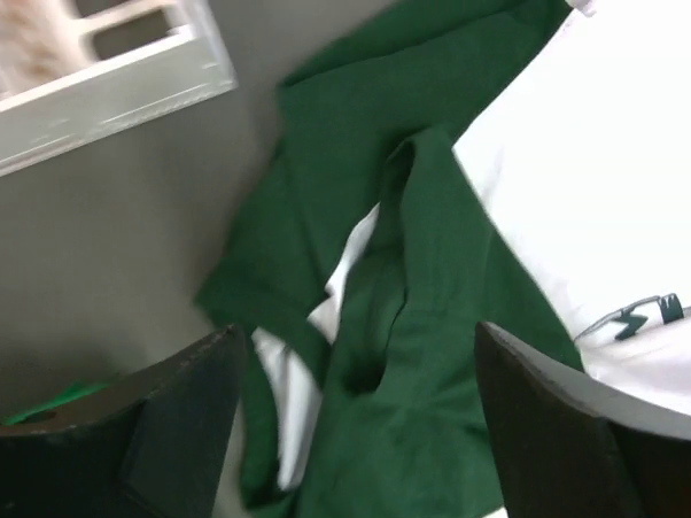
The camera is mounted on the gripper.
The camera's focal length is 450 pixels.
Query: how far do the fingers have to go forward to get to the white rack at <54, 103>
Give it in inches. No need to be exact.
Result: 4
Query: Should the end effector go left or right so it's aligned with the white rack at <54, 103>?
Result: left
